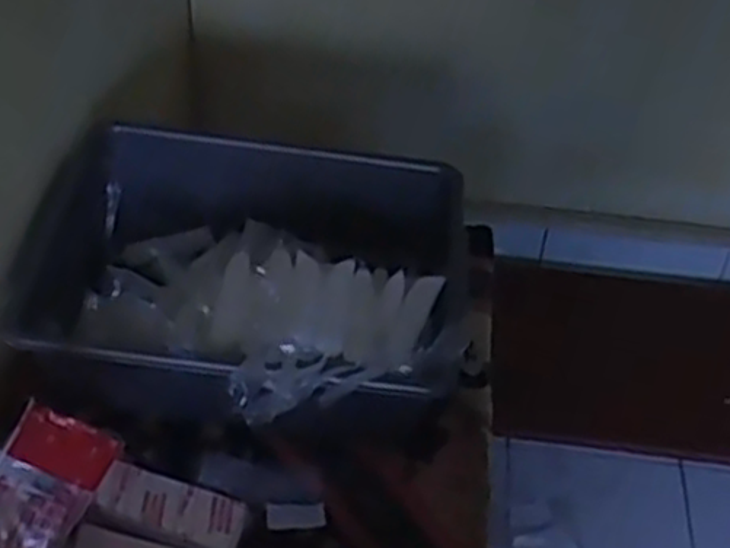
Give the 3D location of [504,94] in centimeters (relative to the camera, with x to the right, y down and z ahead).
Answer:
(20.0, -25.8, 144.2)

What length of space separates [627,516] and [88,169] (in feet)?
3.353

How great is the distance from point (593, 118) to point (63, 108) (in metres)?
0.728

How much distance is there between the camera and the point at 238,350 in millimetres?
821

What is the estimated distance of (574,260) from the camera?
5.188 ft

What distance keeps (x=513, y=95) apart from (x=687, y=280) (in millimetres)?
452

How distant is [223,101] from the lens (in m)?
1.696

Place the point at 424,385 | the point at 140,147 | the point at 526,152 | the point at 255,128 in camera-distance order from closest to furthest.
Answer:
the point at 424,385, the point at 140,147, the point at 526,152, the point at 255,128

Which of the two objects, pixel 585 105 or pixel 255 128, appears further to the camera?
pixel 255 128

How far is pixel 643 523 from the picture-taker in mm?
1584

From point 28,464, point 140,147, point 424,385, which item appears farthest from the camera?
point 140,147

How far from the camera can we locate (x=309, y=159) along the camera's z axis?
100.2 cm

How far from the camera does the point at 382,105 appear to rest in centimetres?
161.1

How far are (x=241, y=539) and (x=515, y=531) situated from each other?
0.855 m

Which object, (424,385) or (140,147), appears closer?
(424,385)

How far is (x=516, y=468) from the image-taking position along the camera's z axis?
5.254 ft

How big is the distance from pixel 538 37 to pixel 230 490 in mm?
717

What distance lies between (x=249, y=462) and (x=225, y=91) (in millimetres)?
938

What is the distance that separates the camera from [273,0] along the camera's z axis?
4.815ft

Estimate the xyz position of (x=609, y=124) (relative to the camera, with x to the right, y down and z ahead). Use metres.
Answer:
(0.342, -0.209, 1.405)

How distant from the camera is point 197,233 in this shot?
3.400 ft

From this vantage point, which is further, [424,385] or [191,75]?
[191,75]

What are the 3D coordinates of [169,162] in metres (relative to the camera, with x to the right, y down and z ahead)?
(-0.197, -0.112, 1.017)
